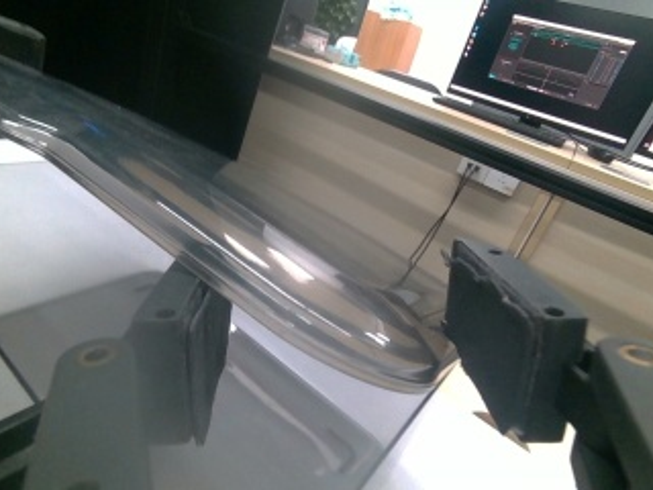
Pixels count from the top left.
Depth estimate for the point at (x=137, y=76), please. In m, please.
1.356 metres
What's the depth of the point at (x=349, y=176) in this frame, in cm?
155.4 centimetres
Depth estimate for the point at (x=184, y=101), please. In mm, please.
1381 millimetres
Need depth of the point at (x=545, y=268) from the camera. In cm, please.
133.4 centimetres
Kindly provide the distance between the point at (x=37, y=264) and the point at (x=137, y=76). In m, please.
1.292 metres
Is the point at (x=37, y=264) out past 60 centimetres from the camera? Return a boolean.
false
